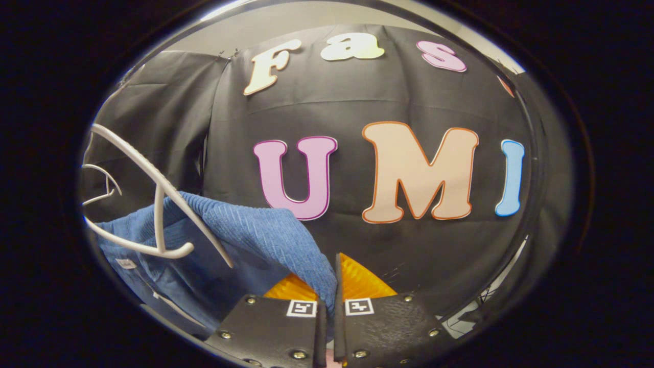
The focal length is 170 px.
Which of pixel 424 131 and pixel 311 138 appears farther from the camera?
pixel 311 138

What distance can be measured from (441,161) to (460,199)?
143 millimetres

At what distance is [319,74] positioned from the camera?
0.442 meters

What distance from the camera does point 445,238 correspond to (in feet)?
1.291

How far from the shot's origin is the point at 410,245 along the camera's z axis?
0.429 meters

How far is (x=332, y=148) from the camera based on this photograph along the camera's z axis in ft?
1.481

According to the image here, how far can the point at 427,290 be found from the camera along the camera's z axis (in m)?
0.422

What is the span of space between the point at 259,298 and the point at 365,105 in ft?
1.665

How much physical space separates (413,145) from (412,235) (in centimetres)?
29.2

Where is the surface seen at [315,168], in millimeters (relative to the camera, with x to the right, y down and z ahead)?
(-38, -64, 477)

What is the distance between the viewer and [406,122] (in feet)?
1.254

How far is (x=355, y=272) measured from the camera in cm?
10.2

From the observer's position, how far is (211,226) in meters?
0.098

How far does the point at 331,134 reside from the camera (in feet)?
1.484

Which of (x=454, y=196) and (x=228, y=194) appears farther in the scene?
(x=228, y=194)

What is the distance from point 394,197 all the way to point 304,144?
0.313m

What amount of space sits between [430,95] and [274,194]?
2.060ft

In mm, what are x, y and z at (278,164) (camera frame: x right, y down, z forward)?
(-163, -89, 516)

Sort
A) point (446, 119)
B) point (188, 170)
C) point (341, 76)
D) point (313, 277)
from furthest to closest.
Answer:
point (188, 170) > point (341, 76) > point (446, 119) > point (313, 277)

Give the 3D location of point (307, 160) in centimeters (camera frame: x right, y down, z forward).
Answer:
(-6.1, -9.5, 48.1)

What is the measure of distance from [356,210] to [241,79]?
0.848 meters

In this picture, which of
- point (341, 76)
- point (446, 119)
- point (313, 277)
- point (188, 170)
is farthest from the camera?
point (188, 170)

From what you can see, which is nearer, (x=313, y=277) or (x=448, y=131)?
(x=313, y=277)
